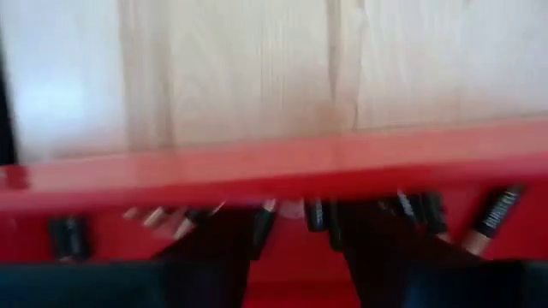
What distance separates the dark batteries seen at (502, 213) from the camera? Roughly 13 centimeters.
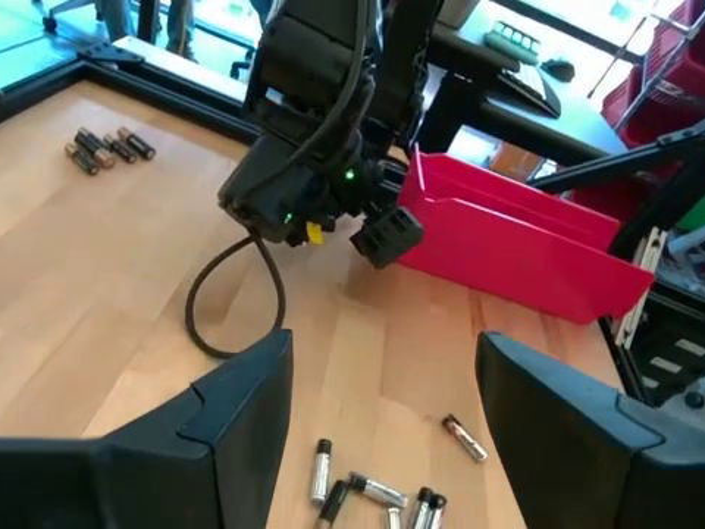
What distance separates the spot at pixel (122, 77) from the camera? Roughly 57 centimeters.
